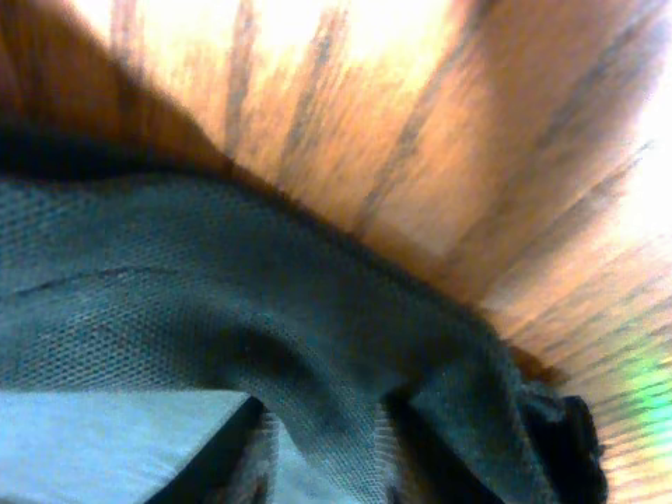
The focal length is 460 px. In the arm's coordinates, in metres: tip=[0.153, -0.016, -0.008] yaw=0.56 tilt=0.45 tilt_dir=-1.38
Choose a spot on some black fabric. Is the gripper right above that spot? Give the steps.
Black fabric: at (94, 272)
Spot straight below the gripper: (324, 416)
Offset right in the picture ≈ -0.034 m
Offset up in the picture ≈ 0.041 m
Picture right, in the arm's axes = (cos(yaw), sin(yaw)) = (cos(0.56), sin(0.56)) = (0.847, 0.531)
Picture up, in the arm's axes = (-sin(yaw), cos(yaw)) = (-0.531, 0.847)
Move = offset right × picture right + offset up × picture up = -0.034 × (0.847, 0.531) + 0.041 × (-0.531, 0.847) = (-0.051, 0.017) m
Goal = tip + move = (0.153, -0.016) + (-0.051, 0.017) = (0.102, 0.001) m
Length of the move = √((-0.051)² + 0.017²) = 0.054 m
Lined up (within 0.02 m)? 0.054 ≥ 0.02, so no
